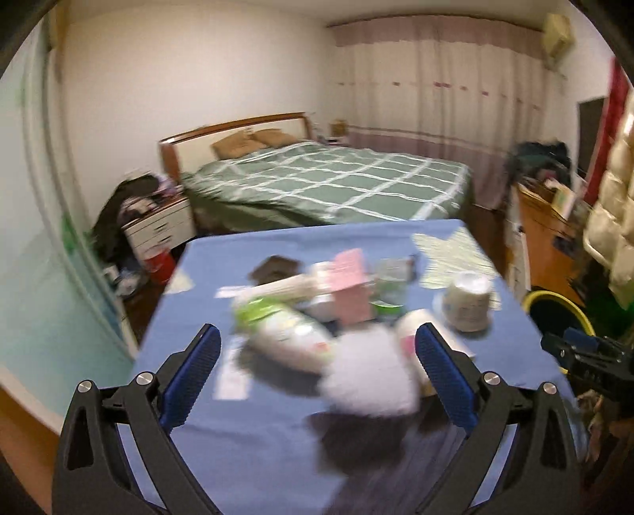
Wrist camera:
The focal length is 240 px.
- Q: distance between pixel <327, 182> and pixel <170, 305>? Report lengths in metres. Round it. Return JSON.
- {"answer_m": 1.3}
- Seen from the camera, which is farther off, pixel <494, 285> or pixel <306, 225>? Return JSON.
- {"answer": "pixel <306, 225>"}
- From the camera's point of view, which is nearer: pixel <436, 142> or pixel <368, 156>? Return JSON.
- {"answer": "pixel <368, 156>"}
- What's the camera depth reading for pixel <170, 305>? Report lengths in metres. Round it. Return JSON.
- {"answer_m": 0.4}
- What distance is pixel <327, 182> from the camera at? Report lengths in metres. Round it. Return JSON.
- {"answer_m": 1.4}
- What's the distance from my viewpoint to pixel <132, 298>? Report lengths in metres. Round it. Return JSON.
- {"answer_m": 1.5}
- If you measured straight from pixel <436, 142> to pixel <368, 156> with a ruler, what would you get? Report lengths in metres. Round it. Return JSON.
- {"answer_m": 1.2}
